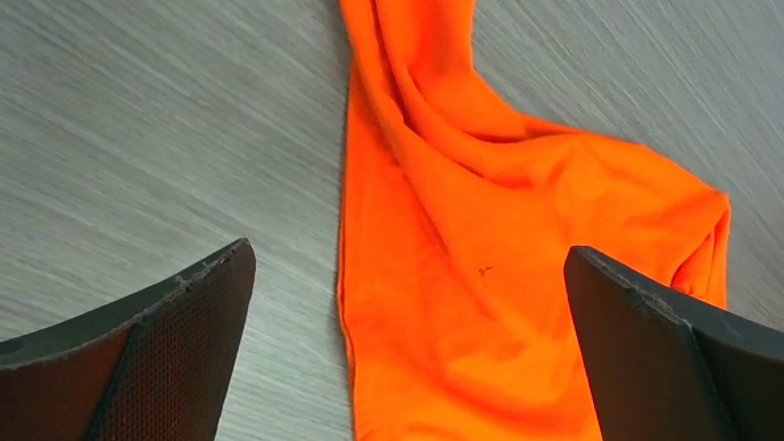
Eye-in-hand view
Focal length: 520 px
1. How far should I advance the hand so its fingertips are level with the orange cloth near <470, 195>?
About 8.4 cm.
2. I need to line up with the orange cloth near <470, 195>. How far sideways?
2.6 cm to the right.
